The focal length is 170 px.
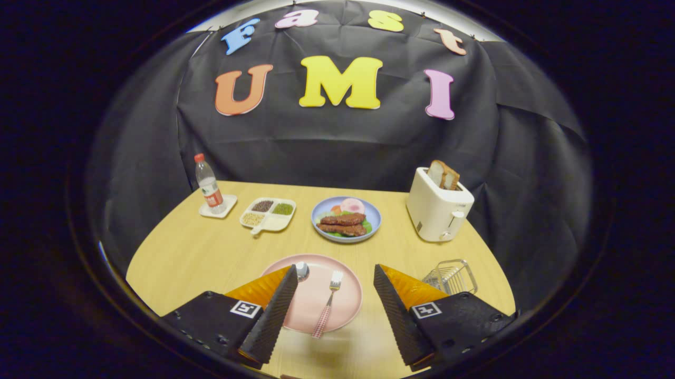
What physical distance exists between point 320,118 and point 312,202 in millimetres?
405

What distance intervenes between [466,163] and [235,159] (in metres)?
1.209

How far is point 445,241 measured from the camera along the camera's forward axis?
42.7 cm

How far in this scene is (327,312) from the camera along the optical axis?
23.4cm

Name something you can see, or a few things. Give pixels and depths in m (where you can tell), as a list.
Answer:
- bottle (208,184): 0.396 m
- pink plate (345,310): 0.241 m
- spoon (301,271): 0.315 m
- wooden table (189,252)
- toaster (437,210): 0.378 m
- wire cutlery holder (453,276)

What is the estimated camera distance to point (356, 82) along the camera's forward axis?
1.861ft

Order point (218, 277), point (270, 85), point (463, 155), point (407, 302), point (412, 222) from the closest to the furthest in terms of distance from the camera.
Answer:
point (407, 302)
point (218, 277)
point (412, 222)
point (270, 85)
point (463, 155)

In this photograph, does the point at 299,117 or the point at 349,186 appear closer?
the point at 299,117

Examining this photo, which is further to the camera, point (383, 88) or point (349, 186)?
point (349, 186)

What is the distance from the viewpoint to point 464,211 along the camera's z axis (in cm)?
35.5

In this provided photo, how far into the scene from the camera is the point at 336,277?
12.41 inches

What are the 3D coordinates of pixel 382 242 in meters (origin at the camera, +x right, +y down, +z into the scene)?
(0.109, 0.155, 0.434)

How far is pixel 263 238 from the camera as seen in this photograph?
0.405 meters

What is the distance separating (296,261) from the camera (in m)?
0.334

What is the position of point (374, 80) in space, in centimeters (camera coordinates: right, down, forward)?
(13.9, -55.5, 55.9)

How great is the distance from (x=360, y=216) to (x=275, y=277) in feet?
1.259

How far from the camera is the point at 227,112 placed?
584 mm

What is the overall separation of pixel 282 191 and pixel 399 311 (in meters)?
0.636
